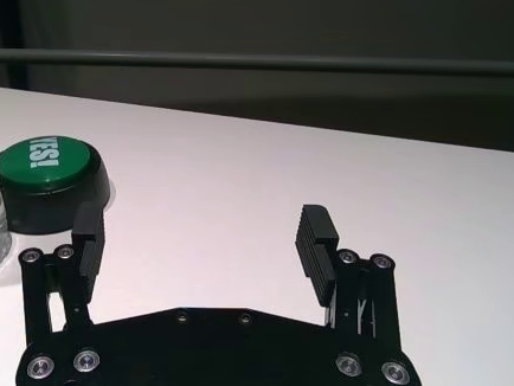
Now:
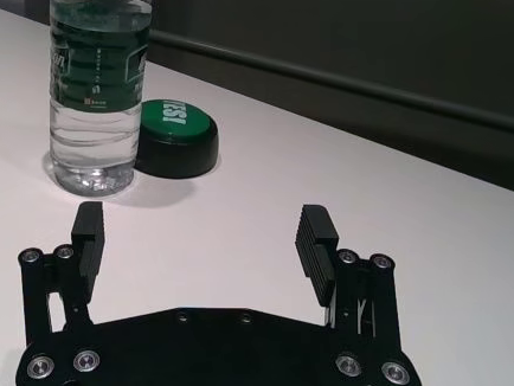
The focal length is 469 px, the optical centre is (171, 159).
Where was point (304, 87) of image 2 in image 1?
[205, 71]
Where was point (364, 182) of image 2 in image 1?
[278, 172]
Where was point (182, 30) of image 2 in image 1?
[66, 41]
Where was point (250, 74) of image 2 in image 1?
[147, 71]
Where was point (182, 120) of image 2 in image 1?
[55, 160]
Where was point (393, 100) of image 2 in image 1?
[293, 65]
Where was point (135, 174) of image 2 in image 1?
[15, 239]
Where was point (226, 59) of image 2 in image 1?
[117, 63]
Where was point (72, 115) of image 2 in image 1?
out of view
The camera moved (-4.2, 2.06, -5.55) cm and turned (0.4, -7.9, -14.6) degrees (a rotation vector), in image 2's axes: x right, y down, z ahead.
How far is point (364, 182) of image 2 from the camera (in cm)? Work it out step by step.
In image 1: (278, 172)
Lens distortion: small
With the camera's turn undone = (278, 172) rotated by (-0.4, 7.9, 14.6) degrees = (340, 212)
Disparity in y = 212 - 182 = 30 px
Pixels from centre = 212 - 159 = 53 px
Depth = (focal length * move down - pixels from centre * move ahead) / disparity = (469 * 2.06 - 53 * (-5.55)) / 30 = (966.14 - (-294.15)) / 30 = 1260.29 / 30 = 42.0 cm
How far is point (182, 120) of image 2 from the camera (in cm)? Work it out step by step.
In image 1: (55, 160)
Lens distortion: small
With the camera's turn undone = (55, 160) rotated by (-0.4, 7.9, 14.6) degrees = (124, 143)
Disparity in x = 124 - 182 = -58 px
Pixels from centre = 124 - 171 = -47 px
Depth = (focal length * move right - pixels from centre * move ahead) / disparity = (469 * (-4.2) - (-47) * (-5.55)) / (-58) = (-1969.8 - 260.85) / (-58) = -2230.65 / (-58) = 38.5 cm
